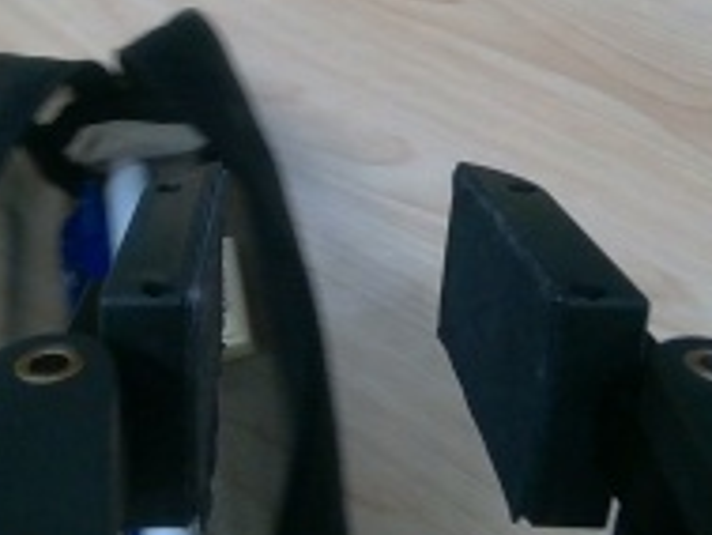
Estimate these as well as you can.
The distance from the camera to the spot at pixel (657, 175) is 25.4 cm.
The distance from the camera to the spot at pixel (92, 88) is 21.9 cm.
The distance from the camera to the spot at pixel (484, 9) is 28.1 cm.
The distance from the camera to the spot at pixel (706, 446) is 6.6 cm.
The distance from the camera to the spot at pixel (457, 47) is 27.4 cm.
The distance from the camera to the spot at pixel (582, 389) is 8.1 cm.
